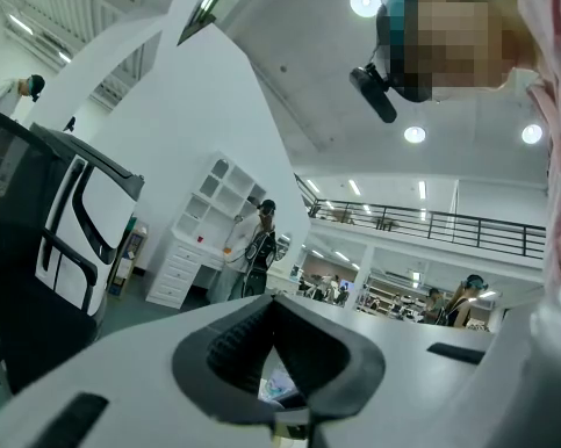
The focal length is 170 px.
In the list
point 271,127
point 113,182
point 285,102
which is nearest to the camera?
point 113,182

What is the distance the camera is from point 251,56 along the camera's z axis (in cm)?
396.9

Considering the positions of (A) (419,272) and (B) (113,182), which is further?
(A) (419,272)

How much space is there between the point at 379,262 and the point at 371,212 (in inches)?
64.73

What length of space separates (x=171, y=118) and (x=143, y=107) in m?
0.370

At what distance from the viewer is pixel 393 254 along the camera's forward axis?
438.6 cm

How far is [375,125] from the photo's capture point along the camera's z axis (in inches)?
179.76

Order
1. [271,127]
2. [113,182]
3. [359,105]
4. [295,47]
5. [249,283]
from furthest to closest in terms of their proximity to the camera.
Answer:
[359,105], [295,47], [271,127], [249,283], [113,182]

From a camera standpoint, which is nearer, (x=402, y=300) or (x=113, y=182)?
(x=113, y=182)

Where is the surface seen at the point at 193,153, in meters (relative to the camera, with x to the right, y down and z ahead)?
(-1.110, -0.890, 1.967)

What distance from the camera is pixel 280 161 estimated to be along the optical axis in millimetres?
2975

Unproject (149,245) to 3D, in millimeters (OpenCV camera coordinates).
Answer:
(-1602, 293, 1829)

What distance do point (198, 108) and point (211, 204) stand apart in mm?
1310

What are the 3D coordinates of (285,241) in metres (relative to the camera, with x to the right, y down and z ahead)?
(0.091, 0.352, 3.401)

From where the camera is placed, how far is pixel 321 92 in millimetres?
4393

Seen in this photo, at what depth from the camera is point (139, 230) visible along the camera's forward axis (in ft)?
4.241

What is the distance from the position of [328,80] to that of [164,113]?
455.6cm

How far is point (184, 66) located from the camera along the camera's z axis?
1.574 meters

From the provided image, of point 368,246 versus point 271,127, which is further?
point 368,246

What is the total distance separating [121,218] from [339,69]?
549.9cm

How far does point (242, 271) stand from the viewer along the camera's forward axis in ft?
6.014

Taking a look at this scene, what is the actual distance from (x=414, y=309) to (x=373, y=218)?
2913 millimetres

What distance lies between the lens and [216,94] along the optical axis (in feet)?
6.459
